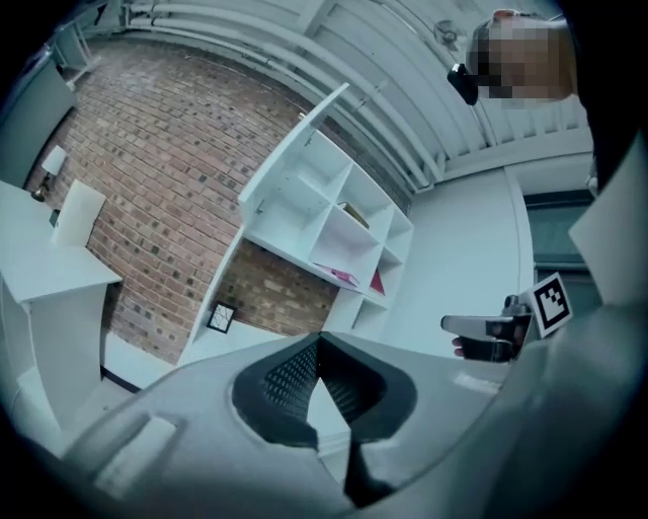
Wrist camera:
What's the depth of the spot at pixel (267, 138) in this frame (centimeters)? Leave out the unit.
83.7
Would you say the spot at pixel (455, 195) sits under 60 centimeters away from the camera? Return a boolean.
false
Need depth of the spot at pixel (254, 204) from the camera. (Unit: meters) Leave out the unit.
0.393
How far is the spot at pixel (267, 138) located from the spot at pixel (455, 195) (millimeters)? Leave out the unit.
1710
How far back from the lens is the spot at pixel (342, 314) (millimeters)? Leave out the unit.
877
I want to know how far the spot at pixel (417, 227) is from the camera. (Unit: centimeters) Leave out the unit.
141.6
